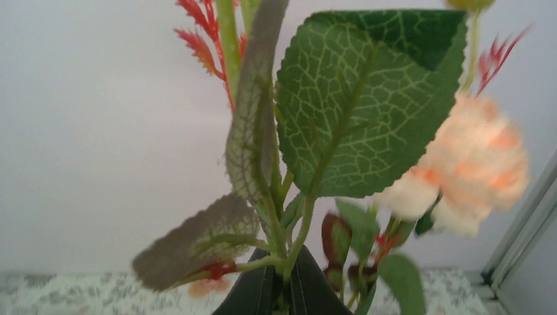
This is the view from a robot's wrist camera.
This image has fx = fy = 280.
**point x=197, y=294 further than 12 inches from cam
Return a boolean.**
True

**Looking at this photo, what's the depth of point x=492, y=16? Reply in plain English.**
12.2 inches or so.

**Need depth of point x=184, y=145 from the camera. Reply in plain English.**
It's roughly 15.4 inches from the lens.

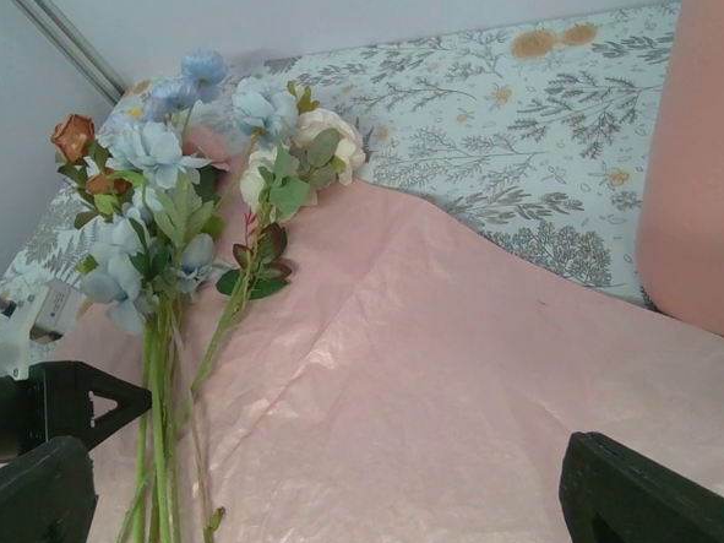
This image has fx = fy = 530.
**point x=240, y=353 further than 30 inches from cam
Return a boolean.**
False

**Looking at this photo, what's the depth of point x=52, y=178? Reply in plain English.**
28.8 inches or so.

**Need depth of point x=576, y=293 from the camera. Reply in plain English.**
It's roughly 14.5 inches from the lens.

